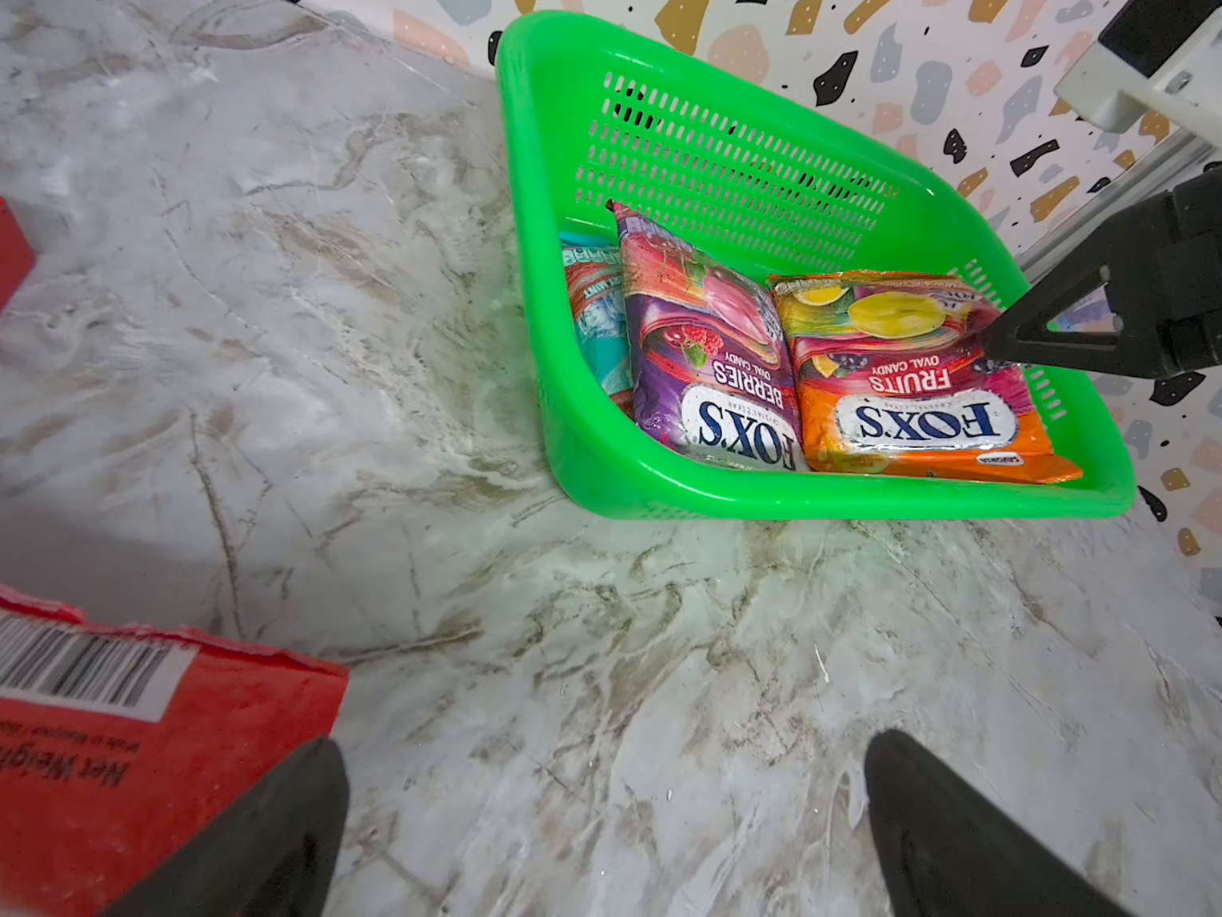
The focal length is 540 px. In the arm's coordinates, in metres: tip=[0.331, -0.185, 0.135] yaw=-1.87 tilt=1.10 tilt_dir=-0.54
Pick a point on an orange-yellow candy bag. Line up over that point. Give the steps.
Orange-yellow candy bag: pixel (909, 405)
Where the gripper would land: (459, 795)
Offset right in the image ≈ 0.199 m
Offset up in the image ≈ 0.166 m
Image right, in the arm's axes = (cos(yaw), sin(yaw)) = (cos(-1.87), sin(-1.87)) = (-0.295, -0.956)
Image up, in the arm's axes = (-sin(yaw), cos(yaw)) = (0.956, -0.295)
Move = offset right · image right + offset up · image up = 0.199 · (-0.295, -0.956) + 0.166 · (0.956, -0.295) = (0.100, -0.239) m
Goal = tip + move = (0.331, -0.185) + (0.100, -0.239) = (0.431, -0.424) m
Length of the move = √(0.100² + (-0.239)²) = 0.259 m
Lined up before moving (within 0.02 m)? 0.259 ≥ 0.02, so no
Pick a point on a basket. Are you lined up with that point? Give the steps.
Basket: pixel (632, 125)
Where the gripper would land: (459, 795)
Offset right in the image ≈ 0.039 m
Offset up in the image ≈ 0.306 m
Image right, in the arm's axes = (cos(yaw), sin(yaw)) = (cos(-1.87), sin(-1.87)) = (-0.295, -0.956)
Image up, in the arm's axes = (-sin(yaw), cos(yaw)) = (0.956, -0.295)
Move = offset right · image right + offset up · image up = 0.039 · (-0.295, -0.956) + 0.306 · (0.956, -0.295) = (0.281, -0.128) m
Goal = tip + move = (0.331, -0.185) + (0.281, -0.128) = (0.612, -0.313) m
Length of the move = √(0.281² + (-0.128)²) = 0.309 m
Lined up (within 0.02 m)? 0.309 ≥ 0.02, so no
